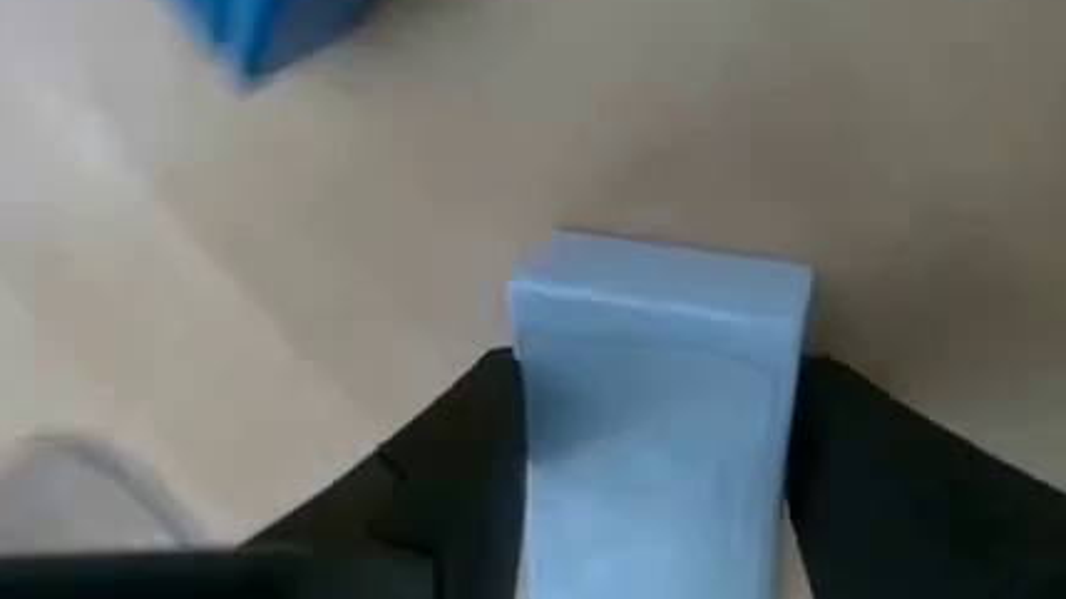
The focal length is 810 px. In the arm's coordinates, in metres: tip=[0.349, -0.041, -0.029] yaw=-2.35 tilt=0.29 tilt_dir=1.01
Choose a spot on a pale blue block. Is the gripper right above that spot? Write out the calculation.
Pale blue block: pixel (659, 436)
Going straight down, the gripper lands at: (666, 381)
Error right in the picture ≈ 0.002 m
Error up in the picture ≈ 0.005 m (measured parallel to the ground, though from here the point appears below the landing spot)
Picture right, in the arm's axes = (cos(yaw), sin(yaw)) = (cos(-2.35), sin(-2.35)) = (-0.703, -0.711)
Picture up, in the arm's axes = (-sin(yaw), cos(yaw)) = (0.711, -0.703)
Move = error right × picture right + error up × picture up = 0.002 × (-0.703, -0.711) + 0.005 × (0.711, -0.703) = (0.002, -0.005) m
Goal = tip + move = (0.349, -0.041) + (0.002, -0.005) = (0.351, -0.046) m
Distance to move = √(0.002² + (-0.005)²) = 0.005 m
Lined up (within 0.02 m)? 0.005 < 0.02, so yes
